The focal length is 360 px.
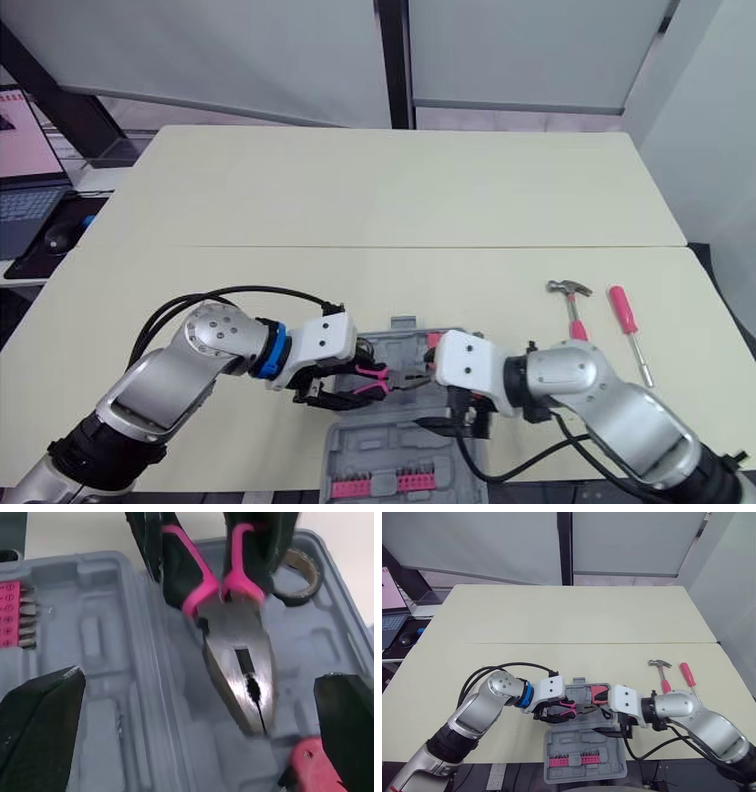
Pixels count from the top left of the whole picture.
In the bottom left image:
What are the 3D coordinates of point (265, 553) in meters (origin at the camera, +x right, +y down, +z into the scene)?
(0.034, -0.043, 0.157)

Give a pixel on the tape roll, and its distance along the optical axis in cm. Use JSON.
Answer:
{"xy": [305, 573], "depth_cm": 23.6}

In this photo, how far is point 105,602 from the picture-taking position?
22.6 cm

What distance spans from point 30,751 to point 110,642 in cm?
15.1

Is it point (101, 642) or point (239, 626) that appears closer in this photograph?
point (239, 626)

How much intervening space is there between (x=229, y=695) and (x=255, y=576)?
2.02 inches

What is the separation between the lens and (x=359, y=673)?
0.673ft

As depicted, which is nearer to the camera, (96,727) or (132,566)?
(96,727)

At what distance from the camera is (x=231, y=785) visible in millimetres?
180

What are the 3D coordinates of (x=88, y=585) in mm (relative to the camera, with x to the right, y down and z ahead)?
(-62, -42, 224)

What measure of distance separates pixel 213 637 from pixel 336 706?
0.062 metres

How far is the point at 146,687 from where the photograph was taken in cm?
18.6

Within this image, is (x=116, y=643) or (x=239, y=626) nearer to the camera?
(x=239, y=626)

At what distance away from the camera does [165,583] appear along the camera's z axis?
0.147 metres

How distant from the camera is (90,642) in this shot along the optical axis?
20.6 cm

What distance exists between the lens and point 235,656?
0.455ft

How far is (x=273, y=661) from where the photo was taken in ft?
0.462

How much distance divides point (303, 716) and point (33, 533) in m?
0.221
